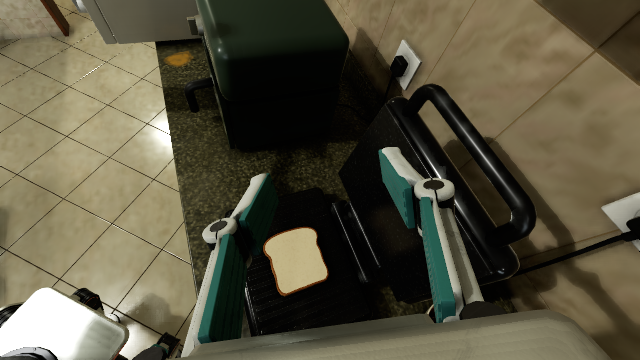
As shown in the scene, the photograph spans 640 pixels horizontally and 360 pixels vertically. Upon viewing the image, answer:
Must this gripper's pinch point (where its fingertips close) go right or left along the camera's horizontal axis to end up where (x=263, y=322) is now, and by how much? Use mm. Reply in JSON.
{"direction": "left", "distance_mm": 102}

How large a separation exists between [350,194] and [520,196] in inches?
12.08

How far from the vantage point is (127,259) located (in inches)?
52.60

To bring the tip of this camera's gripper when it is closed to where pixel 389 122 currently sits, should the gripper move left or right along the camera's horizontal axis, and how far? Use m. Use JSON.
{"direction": "right", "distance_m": 0.105}

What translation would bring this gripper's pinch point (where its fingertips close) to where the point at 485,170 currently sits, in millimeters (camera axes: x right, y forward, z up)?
(185, 133, 16)

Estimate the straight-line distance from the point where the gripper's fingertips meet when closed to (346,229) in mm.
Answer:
405

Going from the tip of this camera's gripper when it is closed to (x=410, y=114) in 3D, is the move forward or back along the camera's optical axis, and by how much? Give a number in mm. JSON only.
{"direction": "forward", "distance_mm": 228}

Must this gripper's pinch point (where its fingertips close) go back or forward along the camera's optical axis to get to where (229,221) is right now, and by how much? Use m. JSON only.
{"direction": "back", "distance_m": 0.038}

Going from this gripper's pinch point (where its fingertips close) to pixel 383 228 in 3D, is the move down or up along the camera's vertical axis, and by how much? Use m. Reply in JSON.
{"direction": "down", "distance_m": 0.080}

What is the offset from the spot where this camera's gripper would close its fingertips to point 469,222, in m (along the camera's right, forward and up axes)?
(0.183, 0.163, -0.048)

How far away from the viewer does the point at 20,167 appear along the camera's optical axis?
4.847ft

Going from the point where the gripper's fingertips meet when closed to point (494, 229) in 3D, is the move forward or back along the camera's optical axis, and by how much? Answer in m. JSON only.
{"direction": "forward", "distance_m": 0.144}

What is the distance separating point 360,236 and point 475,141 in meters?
0.297

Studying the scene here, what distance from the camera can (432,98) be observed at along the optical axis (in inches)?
13.88

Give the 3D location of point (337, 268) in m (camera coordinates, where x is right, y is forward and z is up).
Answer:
(0.035, 0.527, -0.175)

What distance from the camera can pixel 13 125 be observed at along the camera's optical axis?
1.593 m

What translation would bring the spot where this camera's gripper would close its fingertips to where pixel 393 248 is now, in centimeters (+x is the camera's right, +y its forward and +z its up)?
(12.1, 28.3, -11.1)

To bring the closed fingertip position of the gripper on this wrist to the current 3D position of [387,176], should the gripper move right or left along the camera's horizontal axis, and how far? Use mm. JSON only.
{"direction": "right", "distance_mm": 36}

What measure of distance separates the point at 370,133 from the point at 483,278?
26.8 cm

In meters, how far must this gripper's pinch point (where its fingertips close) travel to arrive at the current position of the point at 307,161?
0.543
